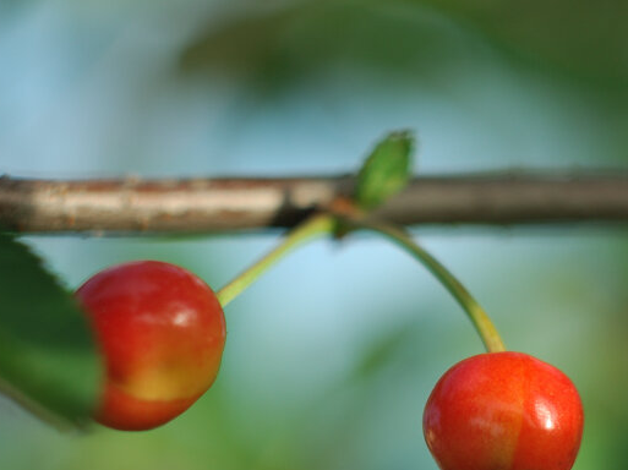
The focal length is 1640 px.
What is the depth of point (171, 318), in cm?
16.8
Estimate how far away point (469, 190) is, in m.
0.223
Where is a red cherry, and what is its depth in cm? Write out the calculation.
Pixel: (153, 340)
Opposite edges: (152, 262), (154, 427)
Apparent size = √((154 - 152)² + (427 - 262)²) = 165 px
Physical size ≈ 1.7 cm
Depth = focal length · physical size / apparent size = 1640 · 1.7 / 165 = 16.9 cm
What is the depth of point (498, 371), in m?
0.171
